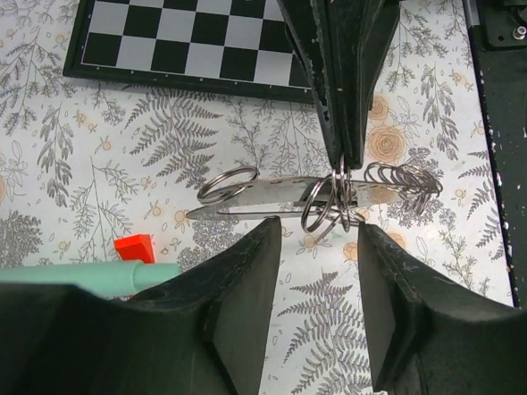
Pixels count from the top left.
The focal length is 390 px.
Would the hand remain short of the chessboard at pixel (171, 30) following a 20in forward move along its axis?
no

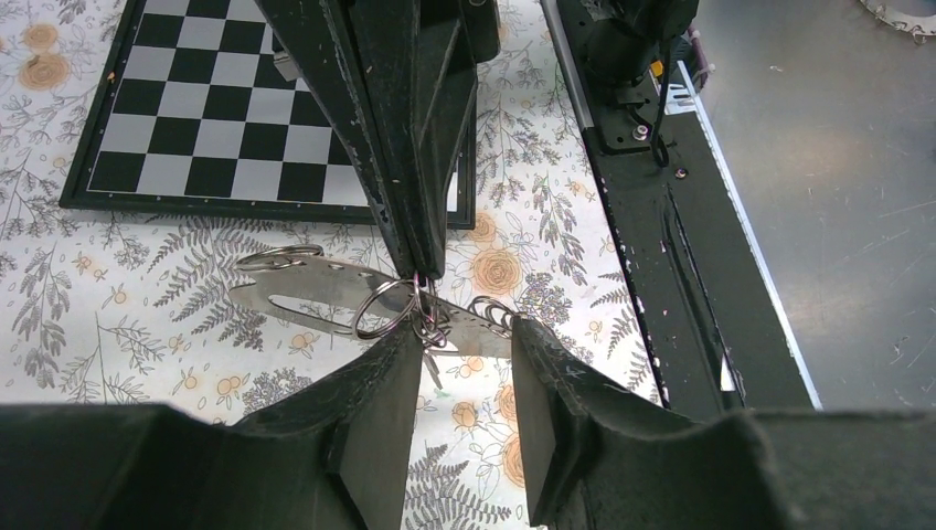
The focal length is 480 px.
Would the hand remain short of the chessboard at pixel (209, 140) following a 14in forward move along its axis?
no

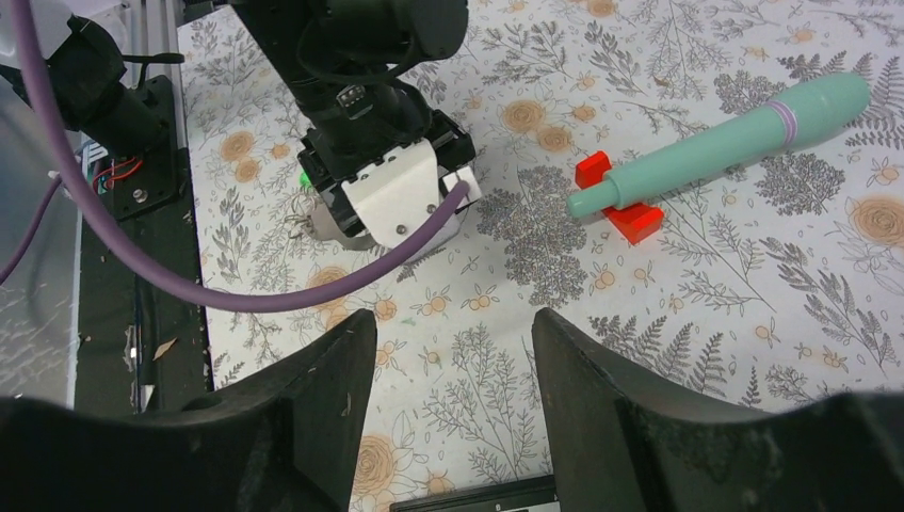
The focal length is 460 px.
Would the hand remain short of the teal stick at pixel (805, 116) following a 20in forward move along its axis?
no

